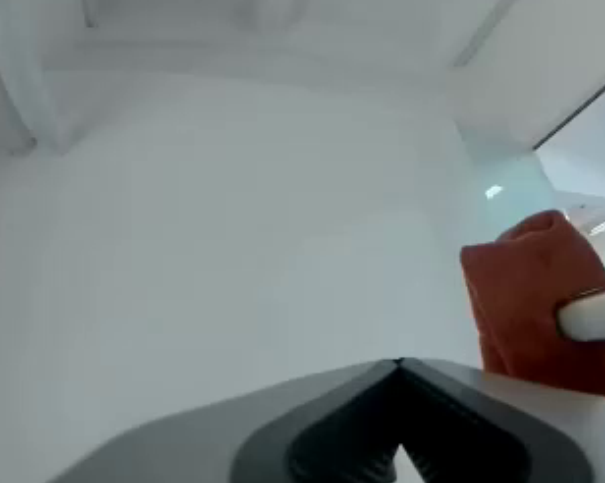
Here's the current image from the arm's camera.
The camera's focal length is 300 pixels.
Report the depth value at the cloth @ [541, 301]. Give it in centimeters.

11.9

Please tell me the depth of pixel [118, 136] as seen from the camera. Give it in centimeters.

116.5

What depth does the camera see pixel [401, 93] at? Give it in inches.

64.0

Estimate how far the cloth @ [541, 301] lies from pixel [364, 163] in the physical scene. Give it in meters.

1.295

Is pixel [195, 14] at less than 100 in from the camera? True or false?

True.

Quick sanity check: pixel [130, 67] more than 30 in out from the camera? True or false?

True.

